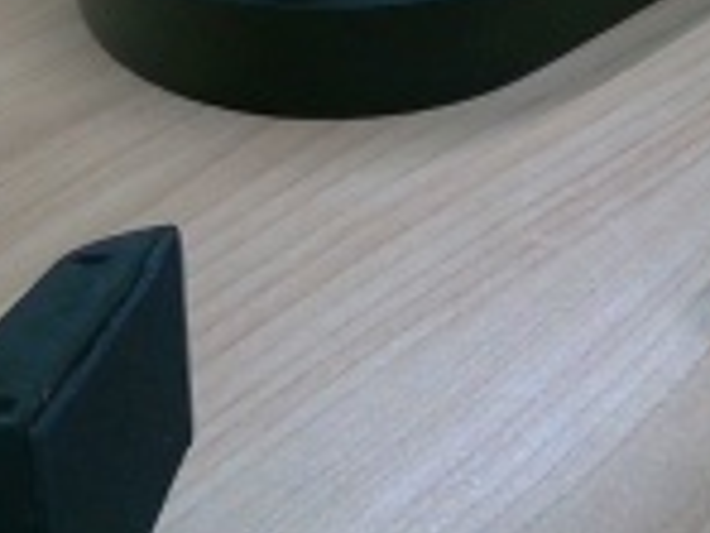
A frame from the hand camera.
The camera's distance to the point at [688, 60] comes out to 25.8 cm.
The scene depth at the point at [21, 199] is 23.2 cm.
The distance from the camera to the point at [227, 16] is 23.4 cm.
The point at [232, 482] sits 17.9 cm from the camera.
